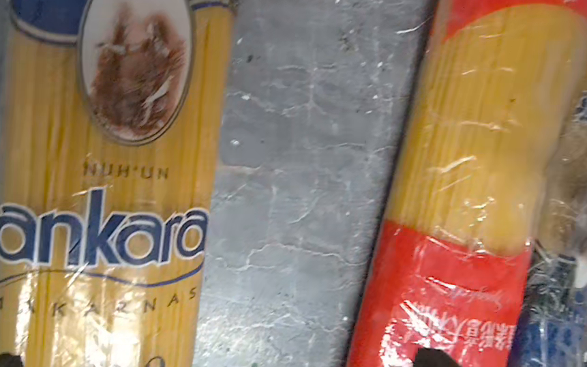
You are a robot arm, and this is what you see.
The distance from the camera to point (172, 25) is 14 centimetres.
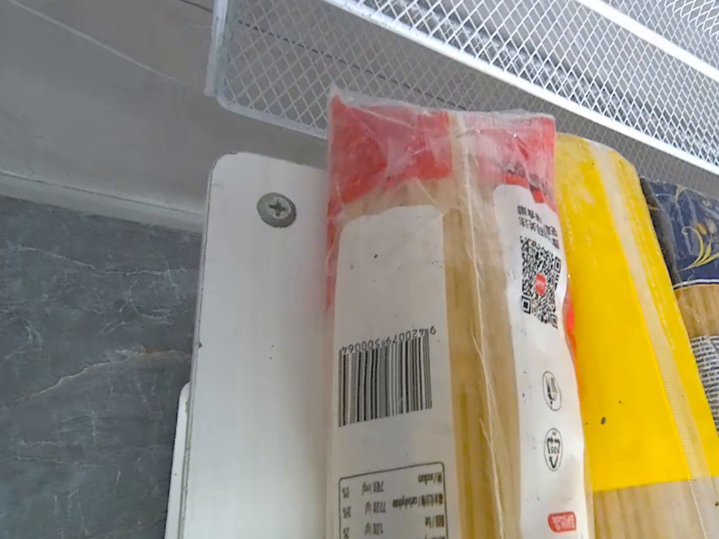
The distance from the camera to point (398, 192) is 15 centimetres.
